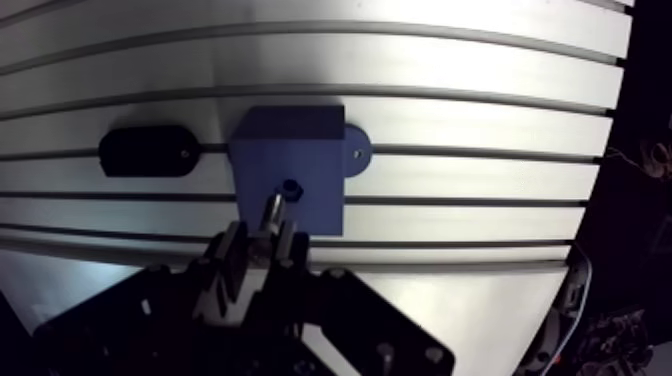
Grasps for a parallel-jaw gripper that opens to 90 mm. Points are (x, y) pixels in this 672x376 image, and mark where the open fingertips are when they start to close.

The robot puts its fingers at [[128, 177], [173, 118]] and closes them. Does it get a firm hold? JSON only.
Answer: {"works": false, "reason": "slips"}

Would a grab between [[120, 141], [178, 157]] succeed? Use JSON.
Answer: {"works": false, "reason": "too_narrow"}

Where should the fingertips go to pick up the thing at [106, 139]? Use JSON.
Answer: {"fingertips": [[143, 117], [153, 179]]}

